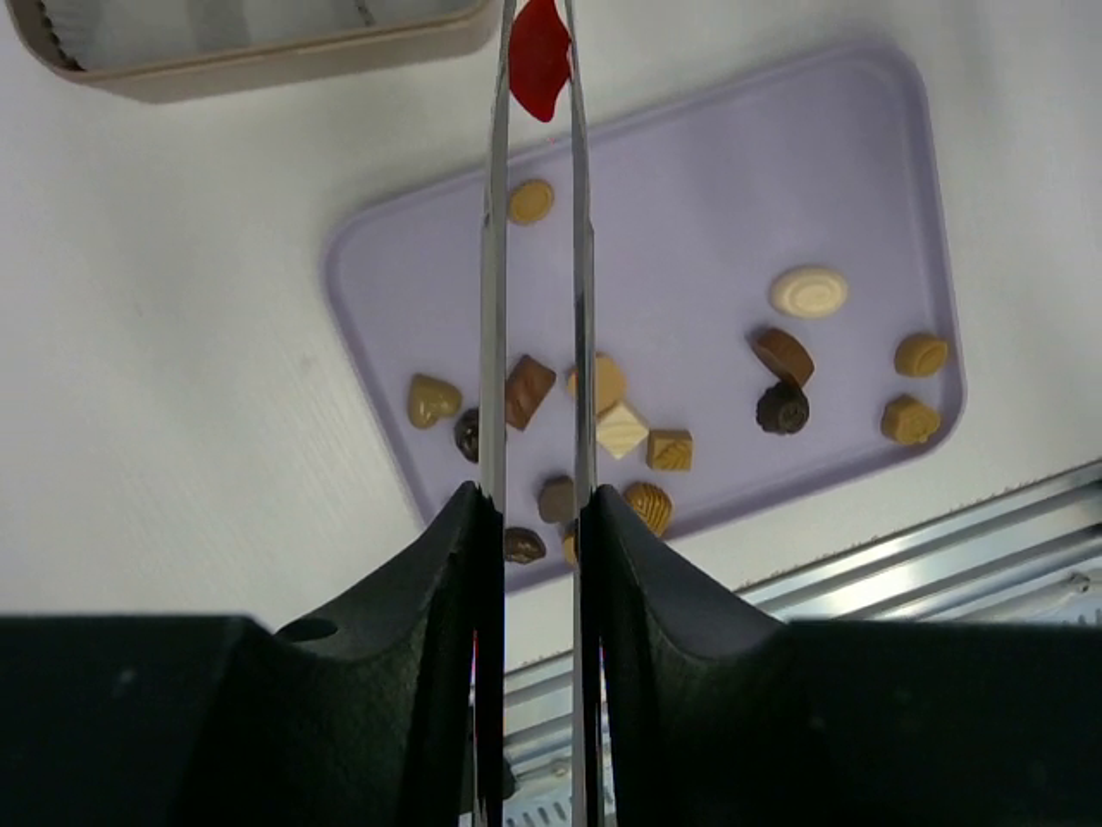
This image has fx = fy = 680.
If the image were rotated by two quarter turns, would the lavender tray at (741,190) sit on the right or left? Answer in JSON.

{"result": "left"}

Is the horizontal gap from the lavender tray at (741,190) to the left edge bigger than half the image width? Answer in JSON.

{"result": "yes"}

